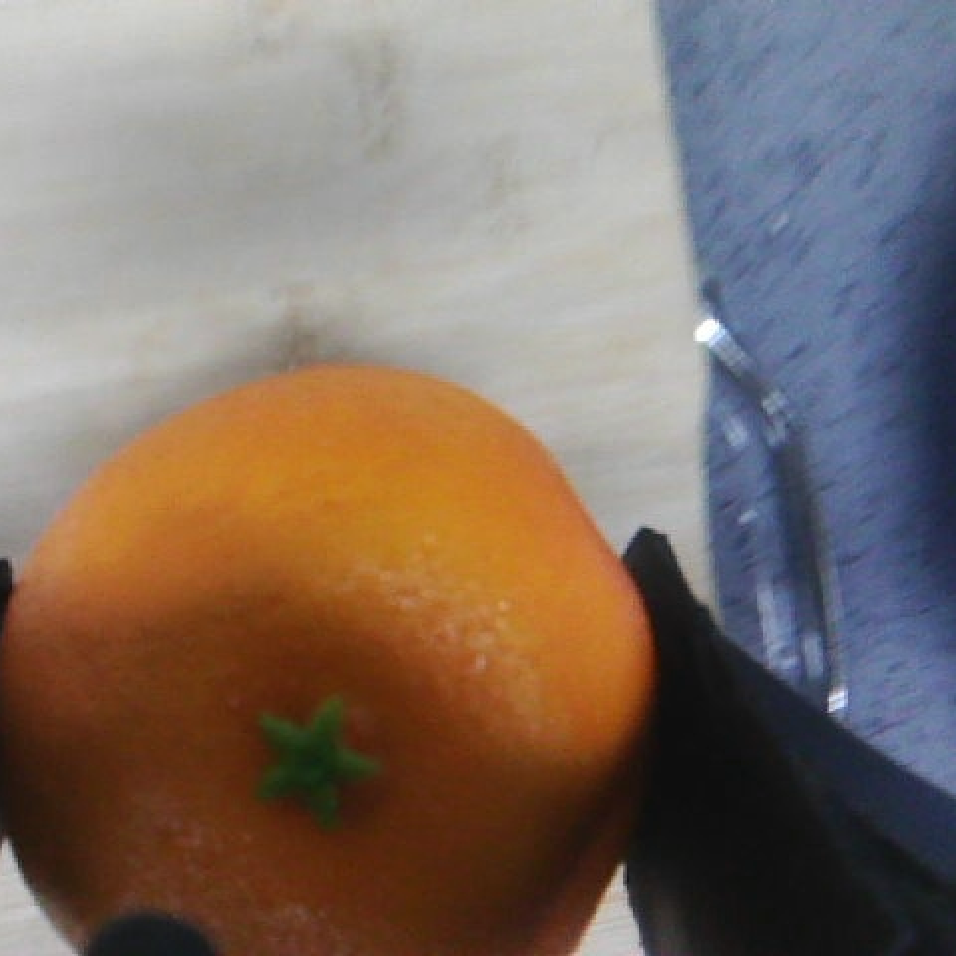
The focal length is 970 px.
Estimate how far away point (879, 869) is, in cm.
6.8
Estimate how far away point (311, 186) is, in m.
0.168
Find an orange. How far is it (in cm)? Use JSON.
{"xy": [345, 546], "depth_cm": 8.7}
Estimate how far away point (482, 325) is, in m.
0.171
